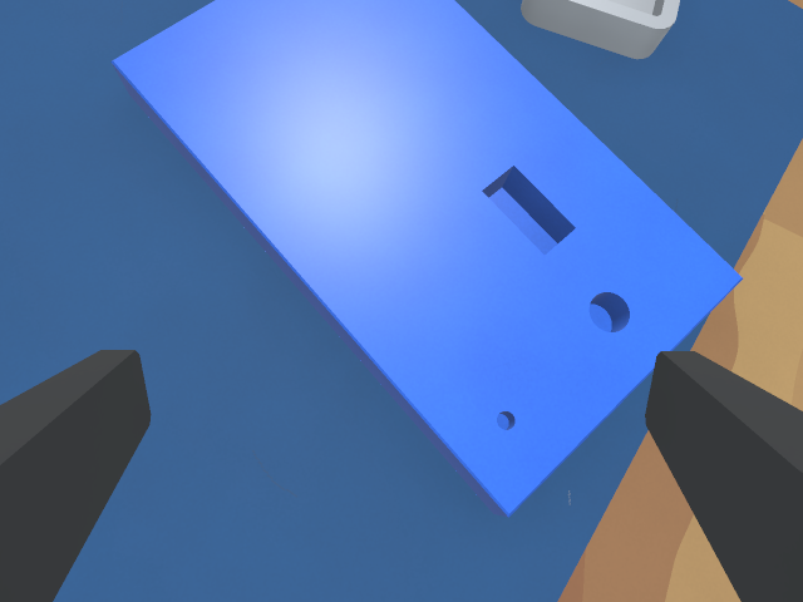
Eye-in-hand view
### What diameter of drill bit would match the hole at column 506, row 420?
Roughly 0.004m.

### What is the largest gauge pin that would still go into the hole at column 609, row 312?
Roughly 0.010m.

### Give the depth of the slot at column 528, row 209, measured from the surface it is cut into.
Roughly 0.011m.

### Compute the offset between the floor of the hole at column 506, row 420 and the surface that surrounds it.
Roughly 0.005m.

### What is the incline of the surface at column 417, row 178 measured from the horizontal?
Roughly 0 degrees.

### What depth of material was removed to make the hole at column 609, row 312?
Roughly 0.010m.

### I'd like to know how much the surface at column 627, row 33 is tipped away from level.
Roughly 90 degrees.

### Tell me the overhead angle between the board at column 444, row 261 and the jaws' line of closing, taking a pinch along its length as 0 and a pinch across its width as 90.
Roughly 48 degrees.

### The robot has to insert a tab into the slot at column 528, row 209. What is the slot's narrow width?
Roughly 0.011m.

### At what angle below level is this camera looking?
Roughly 72 degrees.

